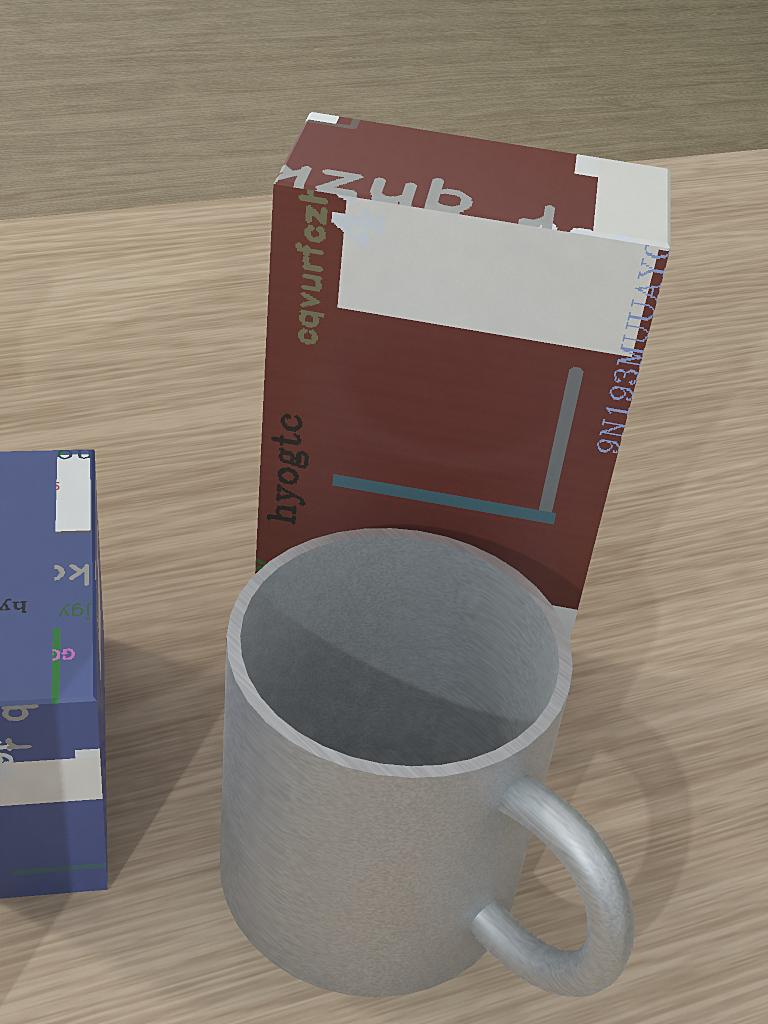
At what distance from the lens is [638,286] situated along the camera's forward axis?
30.3cm

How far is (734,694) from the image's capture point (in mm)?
421

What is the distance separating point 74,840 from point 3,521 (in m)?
0.080

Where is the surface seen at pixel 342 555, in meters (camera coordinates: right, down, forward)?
(-0.010, 0.011, 0.336)

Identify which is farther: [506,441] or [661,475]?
[661,475]

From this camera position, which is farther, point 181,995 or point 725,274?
point 725,274

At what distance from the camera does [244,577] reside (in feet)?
1.445

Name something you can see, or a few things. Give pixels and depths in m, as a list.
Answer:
- mug (400, 837): 0.291 m

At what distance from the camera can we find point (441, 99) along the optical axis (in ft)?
8.141

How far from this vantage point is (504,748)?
287 millimetres

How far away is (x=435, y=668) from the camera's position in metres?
0.361

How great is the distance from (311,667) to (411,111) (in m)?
2.204

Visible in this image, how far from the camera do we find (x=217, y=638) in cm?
41.8

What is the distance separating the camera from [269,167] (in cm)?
220.7

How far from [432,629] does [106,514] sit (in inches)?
5.95

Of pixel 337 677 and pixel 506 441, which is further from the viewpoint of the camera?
pixel 337 677

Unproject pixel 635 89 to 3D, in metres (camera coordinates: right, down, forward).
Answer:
(0.478, -0.804, 2.604)

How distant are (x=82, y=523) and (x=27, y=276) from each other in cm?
25.5
